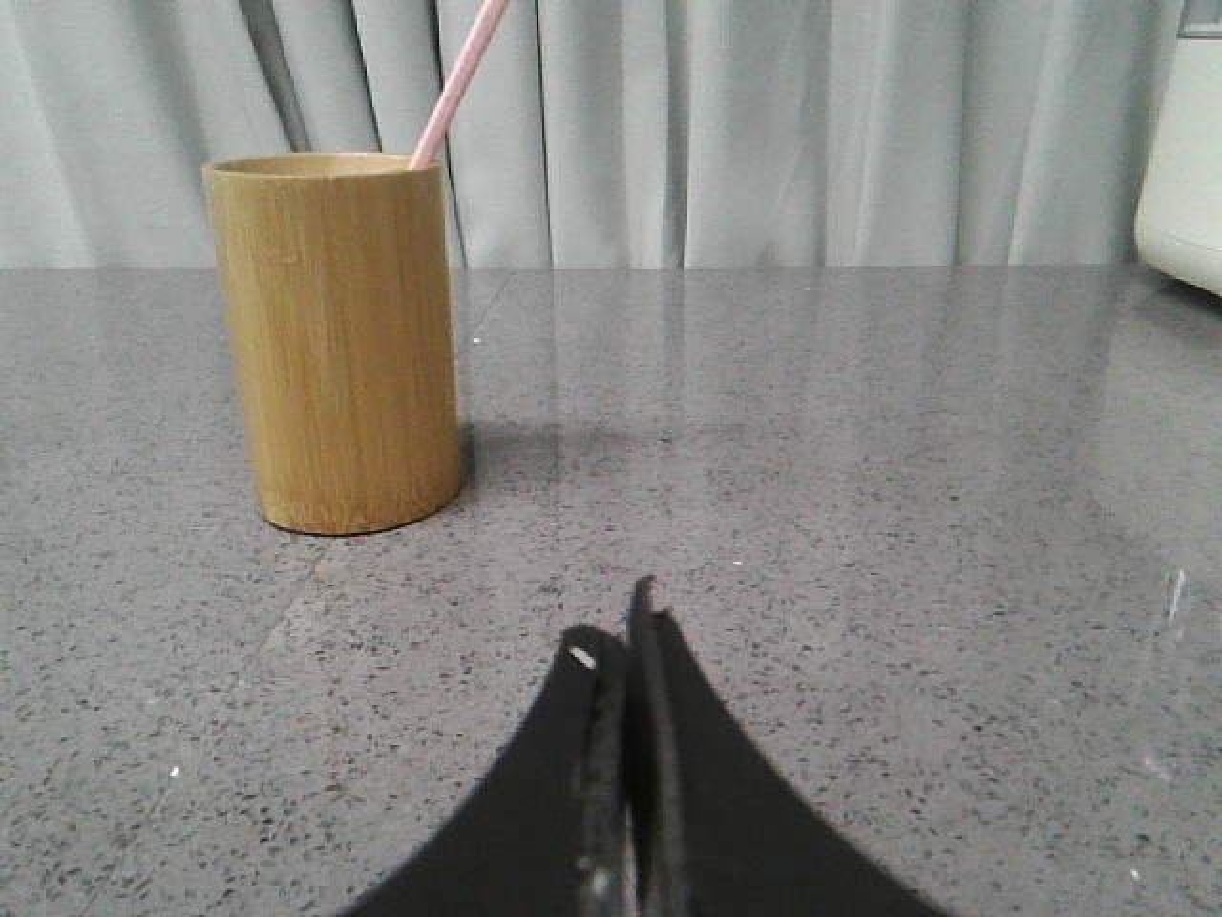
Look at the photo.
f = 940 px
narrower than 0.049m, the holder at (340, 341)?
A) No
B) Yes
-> A
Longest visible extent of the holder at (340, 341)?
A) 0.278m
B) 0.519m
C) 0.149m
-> C
